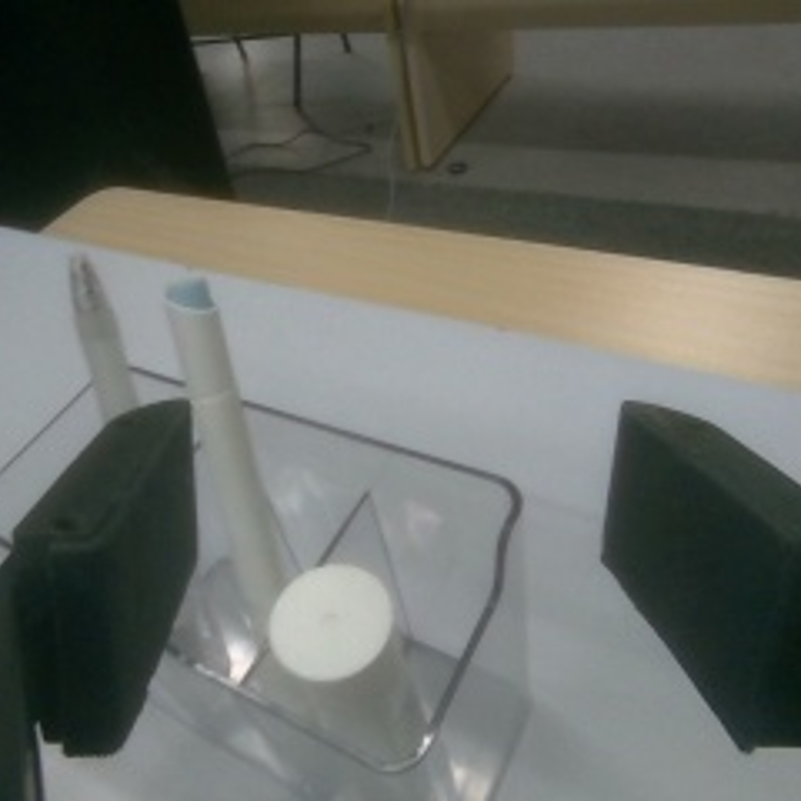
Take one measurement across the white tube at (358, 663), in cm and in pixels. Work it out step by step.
Actual size ≈ 2.2 cm
Opposite edges: (302, 681), (401, 651)
Size in the image = √((401 − 302)² + (681 − 651)²) = 103 px
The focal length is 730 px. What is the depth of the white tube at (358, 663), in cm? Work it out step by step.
Depth = focal length × actual size / size in the image = 730 × 2.2 / 103 = 15.6 cm
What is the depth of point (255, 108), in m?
2.323
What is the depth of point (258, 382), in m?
0.353
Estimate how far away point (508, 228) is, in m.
1.580
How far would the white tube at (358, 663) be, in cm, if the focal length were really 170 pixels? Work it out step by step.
Depth = focal length × actual size / size in the image = 170 × 2.2 / 103 = 3.6 cm
